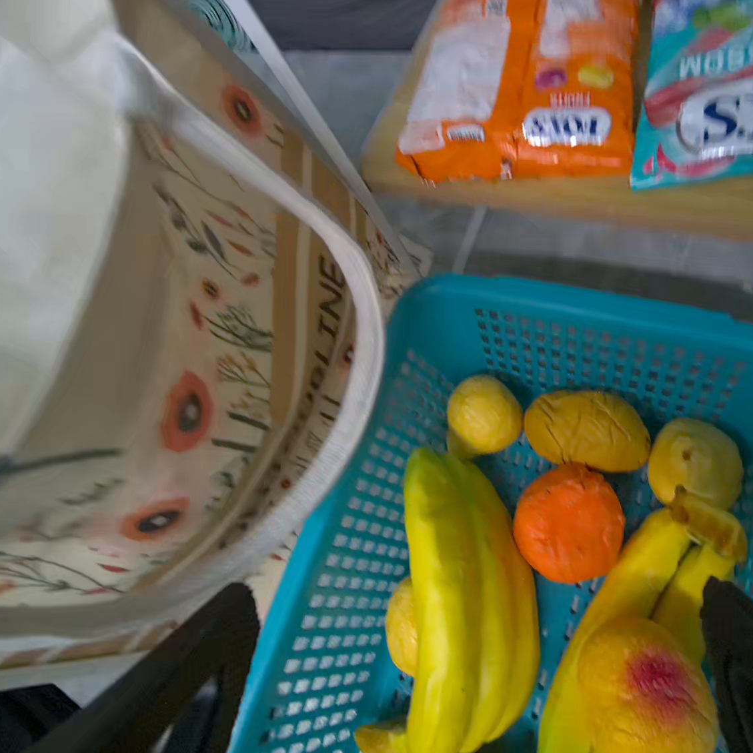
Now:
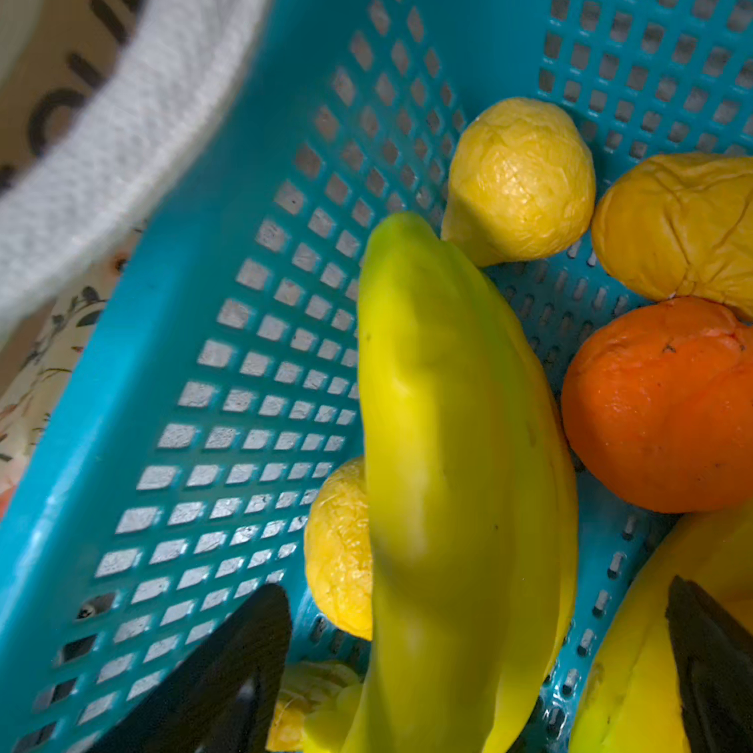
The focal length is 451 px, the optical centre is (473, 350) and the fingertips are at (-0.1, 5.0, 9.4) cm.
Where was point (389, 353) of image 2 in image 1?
[416, 511]
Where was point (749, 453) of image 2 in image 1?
[597, 542]
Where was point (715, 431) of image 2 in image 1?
[577, 532]
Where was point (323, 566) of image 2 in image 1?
[395, 630]
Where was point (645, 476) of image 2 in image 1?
[546, 559]
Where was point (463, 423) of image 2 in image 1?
[450, 541]
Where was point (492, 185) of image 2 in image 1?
[464, 422]
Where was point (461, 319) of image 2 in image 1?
[450, 492]
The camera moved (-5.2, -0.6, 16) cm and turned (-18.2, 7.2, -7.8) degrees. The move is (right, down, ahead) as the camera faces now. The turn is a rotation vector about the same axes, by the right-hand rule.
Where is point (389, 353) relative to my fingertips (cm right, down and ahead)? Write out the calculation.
Same point in image 1: (416, 511)
Lens distortion: small
Corrected for the turn = (416, 511) rotated by (18.2, -7.2, 7.8) degrees = (351, 351)
Disparity in x = 351 - 389 = -38 px
Pixels from centre = 351 - 473 = -122 px
Depth = (focal length · move right - pixels from centre · move ahead) / disparity = (451 · (-5.2) - (-122) · 16) / (-38) = (-2345.2 - (-1952)) / (-38) = -393.2 / (-38) = 10.3 cm
Right of the camera = (x - centre x) · depth / focal length = (389 - 473) · 10.3 / 451 = -1.9 cm
Down from the camera = (y - centre y) · depth / focal length = (353 - 350) · 10.3 / 451 = 0.1 cm
From the fingertips = (right, down, depth) - fingertips = (-1.9, 0.1, 10.3) - (-0.1, 5.0, 9.4) = (-1.8, -4.9, 0.9) cm
Between the fingers? no
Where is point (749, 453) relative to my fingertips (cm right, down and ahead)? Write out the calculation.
Same point in image 1: (597, 542)
Lens distortion: small
Corrected for the turn = (597, 542) rotated by (18.2, -7.2, 7.8) degrees = (515, 396)
Disparity in x = 515 - 749 = -234 px
Pixels from centre = 515 - 473 = 42 px
Depth = (focal length · move right - pixels from centre · move ahead) / disparity = (451 · (-5.2) - 42 · 16) / (-234) = (-2345.2 - 672) / (-234) = -3017.2 / (-234) = 12.9 cm
Right of the camera = (x - centre x) · depth / focal length = (749 - 473) · 12.9 / 451 = 7.9 cm
Down from the camera = (y - centre y) · depth / focal length = (453 - 350) · 12.9 / 451 = 2.9 cm
From the fingertips = (right, down, depth) - fingertips = (7.9, 2.9, 12.9) - (-0.1, 5.0, 9.4) = (8.0, -2.1, 3.5) cm
Between the fingers? no
